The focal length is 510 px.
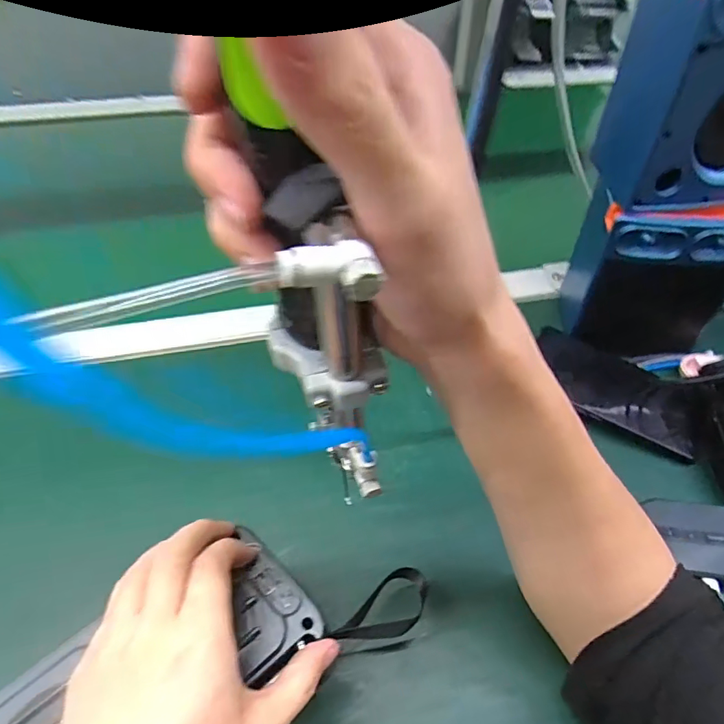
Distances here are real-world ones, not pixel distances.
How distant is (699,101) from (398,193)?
0.312 metres

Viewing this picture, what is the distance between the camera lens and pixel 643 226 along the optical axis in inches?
15.19

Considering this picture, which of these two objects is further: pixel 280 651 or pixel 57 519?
pixel 57 519

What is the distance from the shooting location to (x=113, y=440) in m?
0.806

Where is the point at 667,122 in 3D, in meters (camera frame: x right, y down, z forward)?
(0.196, -0.147, 0.339)

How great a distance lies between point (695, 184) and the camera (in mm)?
366

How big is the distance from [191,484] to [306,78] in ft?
2.648

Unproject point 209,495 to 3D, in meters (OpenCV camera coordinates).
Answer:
(-0.241, 0.222, 0.816)

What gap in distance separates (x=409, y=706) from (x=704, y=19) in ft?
1.440

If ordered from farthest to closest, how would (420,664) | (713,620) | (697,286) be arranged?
(697,286)
(420,664)
(713,620)

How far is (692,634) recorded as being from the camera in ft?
0.752

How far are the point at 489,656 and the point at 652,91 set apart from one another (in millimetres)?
379

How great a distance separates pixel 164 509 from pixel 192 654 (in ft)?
2.218

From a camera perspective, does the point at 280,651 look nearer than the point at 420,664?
Yes

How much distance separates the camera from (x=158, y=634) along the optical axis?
20.5 centimetres

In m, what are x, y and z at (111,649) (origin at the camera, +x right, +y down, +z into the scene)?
(-0.105, 0.123, 0.207)

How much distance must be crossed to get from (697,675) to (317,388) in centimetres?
23.0

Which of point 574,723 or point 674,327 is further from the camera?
point 674,327

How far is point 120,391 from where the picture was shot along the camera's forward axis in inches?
31.58

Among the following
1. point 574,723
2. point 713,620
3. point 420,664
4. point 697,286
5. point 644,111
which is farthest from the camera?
point 697,286

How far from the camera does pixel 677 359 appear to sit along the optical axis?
0.452m

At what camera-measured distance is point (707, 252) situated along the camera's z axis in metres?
0.388

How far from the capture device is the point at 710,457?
1.327 feet
